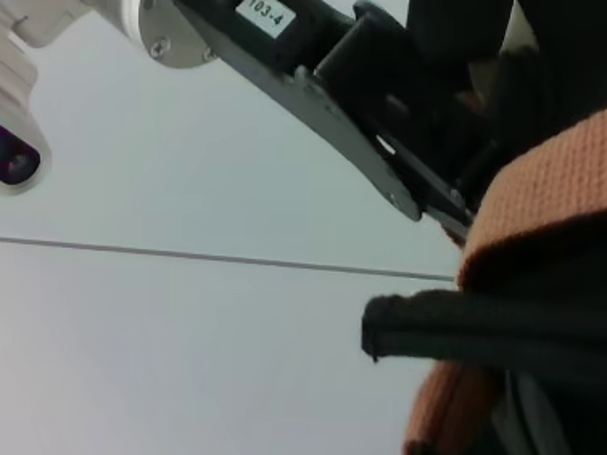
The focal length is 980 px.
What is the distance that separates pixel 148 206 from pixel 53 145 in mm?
94

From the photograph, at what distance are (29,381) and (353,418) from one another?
208 mm

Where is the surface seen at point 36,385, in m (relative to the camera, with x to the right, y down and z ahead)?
(-0.170, 0.100, 0.630)

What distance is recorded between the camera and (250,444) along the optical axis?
0.599 meters

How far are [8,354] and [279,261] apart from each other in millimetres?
185

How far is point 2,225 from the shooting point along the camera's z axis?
2.267 ft

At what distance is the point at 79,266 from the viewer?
0.669 meters

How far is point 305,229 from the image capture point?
666 millimetres

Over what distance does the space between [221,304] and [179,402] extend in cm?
7.0

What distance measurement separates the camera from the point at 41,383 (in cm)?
63.1

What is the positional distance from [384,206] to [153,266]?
16.1cm

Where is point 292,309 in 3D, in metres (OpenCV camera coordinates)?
(-0.007, 0.053, 0.638)

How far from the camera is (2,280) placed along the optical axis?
2.197 ft

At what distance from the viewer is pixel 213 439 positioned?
23.70 inches

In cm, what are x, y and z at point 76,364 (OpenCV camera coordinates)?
(-14.6, 8.8, 63.5)

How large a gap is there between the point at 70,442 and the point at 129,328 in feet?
0.262

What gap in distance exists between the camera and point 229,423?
0.606 metres

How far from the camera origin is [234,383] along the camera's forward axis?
61.8 cm
